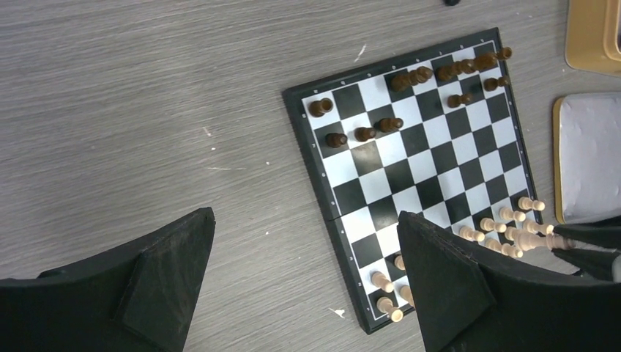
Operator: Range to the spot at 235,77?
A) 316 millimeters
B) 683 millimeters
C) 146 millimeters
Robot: A
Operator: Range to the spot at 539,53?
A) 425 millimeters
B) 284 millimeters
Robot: A
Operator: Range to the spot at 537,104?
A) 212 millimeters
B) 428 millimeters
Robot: B
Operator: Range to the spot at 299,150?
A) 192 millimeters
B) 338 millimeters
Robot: B
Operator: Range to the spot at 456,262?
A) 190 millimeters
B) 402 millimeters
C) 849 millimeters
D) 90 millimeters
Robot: D
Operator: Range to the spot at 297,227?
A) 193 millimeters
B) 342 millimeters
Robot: B
